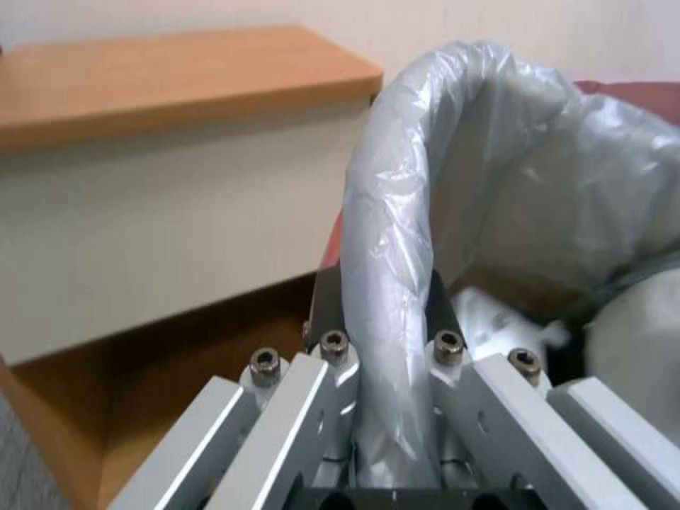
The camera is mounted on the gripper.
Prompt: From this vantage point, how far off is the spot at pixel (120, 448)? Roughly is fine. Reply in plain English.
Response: Estimated at 485 millimeters.

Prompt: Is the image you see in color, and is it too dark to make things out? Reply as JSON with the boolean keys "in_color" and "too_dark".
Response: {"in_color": true, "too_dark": false}

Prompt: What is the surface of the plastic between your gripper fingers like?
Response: It is shiny and wrinkled, with many creases.

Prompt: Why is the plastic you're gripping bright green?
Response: It isn't green; it's a translucent whitish grey.

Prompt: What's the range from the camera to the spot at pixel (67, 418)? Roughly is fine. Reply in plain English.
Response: About 398 millimeters.

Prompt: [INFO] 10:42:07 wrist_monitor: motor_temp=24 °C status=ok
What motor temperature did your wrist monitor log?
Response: 24 °C

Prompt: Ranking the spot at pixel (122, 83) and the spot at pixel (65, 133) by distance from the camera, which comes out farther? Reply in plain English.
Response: It's the spot at pixel (122, 83).

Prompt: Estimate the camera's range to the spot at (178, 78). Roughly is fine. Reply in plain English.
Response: 321 millimeters.

